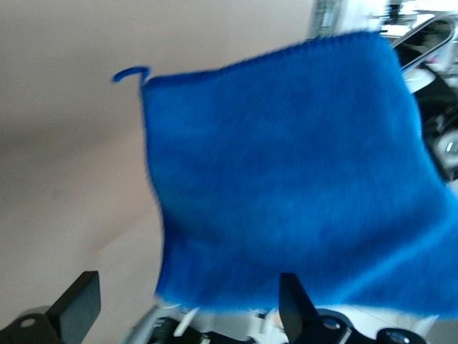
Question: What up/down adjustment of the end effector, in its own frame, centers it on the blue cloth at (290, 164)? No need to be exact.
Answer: 7 cm up.

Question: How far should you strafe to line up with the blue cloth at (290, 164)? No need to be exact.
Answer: 6 cm right.

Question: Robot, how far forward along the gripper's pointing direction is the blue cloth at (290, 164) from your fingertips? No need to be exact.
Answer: 3 cm forward.

